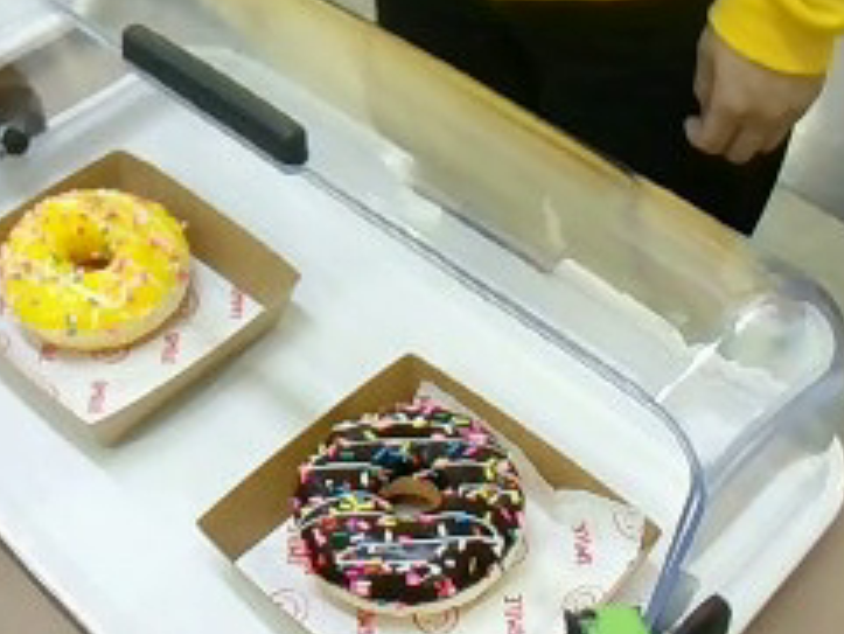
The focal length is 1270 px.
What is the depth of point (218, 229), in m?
0.63
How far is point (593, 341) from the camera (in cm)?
37.4
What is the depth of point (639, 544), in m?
0.49
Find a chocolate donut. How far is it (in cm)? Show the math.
Location: (407, 499)
Edges: (303, 541), (516, 474)
Size in the image = √((516 - 303)² + (541 - 474)²) = 223 px
Real size ≈ 9.0 cm
Depth = focal length × real size / size in the image = 1270 × 9.0 / 223 = 51.3 cm
